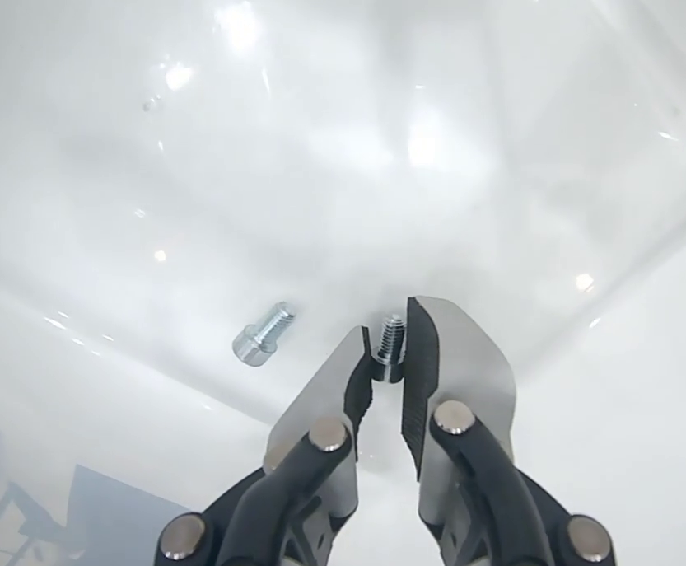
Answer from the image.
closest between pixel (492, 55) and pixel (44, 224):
Pixel (492, 55).
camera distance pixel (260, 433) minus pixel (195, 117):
5cm.
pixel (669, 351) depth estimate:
14cm.
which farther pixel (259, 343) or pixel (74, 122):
Pixel (259, 343).
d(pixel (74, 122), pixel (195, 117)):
3cm.
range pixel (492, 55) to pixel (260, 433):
17cm.
